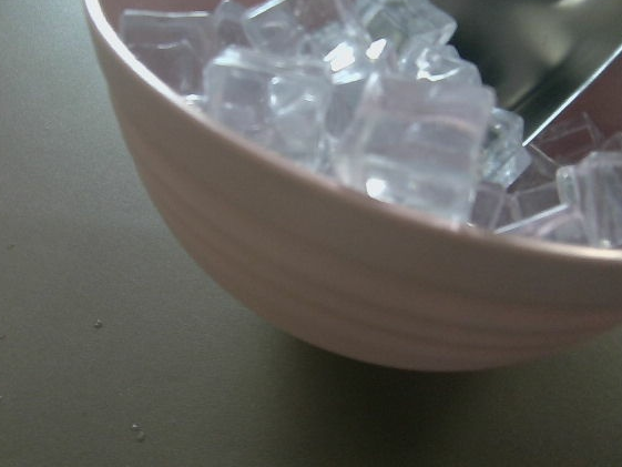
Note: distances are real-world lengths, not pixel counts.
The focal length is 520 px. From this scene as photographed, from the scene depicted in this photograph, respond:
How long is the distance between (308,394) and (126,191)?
13.7cm

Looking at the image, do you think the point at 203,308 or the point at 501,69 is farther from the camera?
the point at 203,308

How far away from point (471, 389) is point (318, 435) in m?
0.060

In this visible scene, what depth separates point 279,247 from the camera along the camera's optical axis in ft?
0.332

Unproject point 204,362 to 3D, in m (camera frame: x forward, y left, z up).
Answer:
(0.203, 0.042, -0.051)

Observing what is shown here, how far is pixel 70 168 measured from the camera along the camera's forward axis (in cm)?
26.7

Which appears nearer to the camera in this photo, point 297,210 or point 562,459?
point 297,210

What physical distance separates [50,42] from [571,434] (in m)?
0.361

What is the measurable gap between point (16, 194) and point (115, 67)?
0.612 ft

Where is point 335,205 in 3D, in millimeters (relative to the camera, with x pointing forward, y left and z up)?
(86, -4, 5)

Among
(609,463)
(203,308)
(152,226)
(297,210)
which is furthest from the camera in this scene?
(152,226)

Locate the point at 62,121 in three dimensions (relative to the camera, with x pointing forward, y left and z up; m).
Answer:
(0.288, 0.139, 0.063)

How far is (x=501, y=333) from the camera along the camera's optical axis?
0.106 metres

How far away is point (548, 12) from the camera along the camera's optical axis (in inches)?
7.32

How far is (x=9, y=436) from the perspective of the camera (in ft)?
0.612

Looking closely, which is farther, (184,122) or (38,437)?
(38,437)

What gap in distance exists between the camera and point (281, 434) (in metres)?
0.186

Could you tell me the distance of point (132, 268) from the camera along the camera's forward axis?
229mm

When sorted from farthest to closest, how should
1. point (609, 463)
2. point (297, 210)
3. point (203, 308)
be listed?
point (203, 308)
point (609, 463)
point (297, 210)

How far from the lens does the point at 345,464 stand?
180 mm

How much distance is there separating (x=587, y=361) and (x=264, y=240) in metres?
0.162

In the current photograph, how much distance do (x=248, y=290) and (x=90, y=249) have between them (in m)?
0.143

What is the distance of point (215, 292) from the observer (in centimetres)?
22.2
